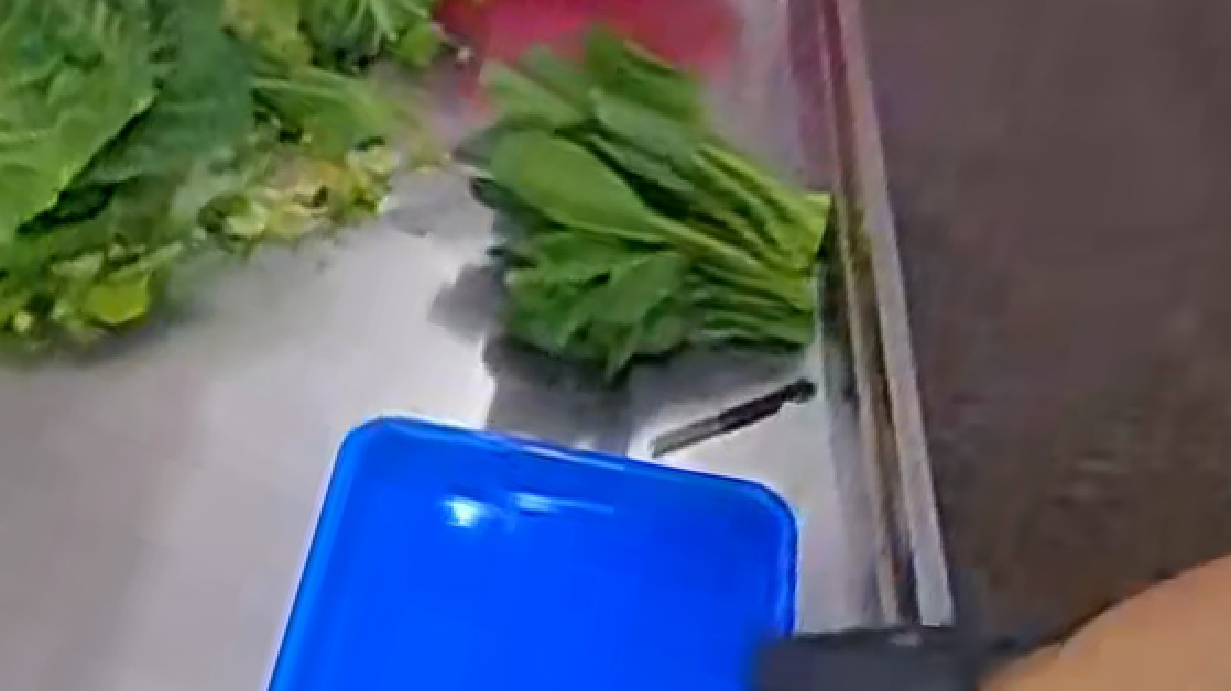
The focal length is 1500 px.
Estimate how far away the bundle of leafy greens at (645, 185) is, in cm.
92.5
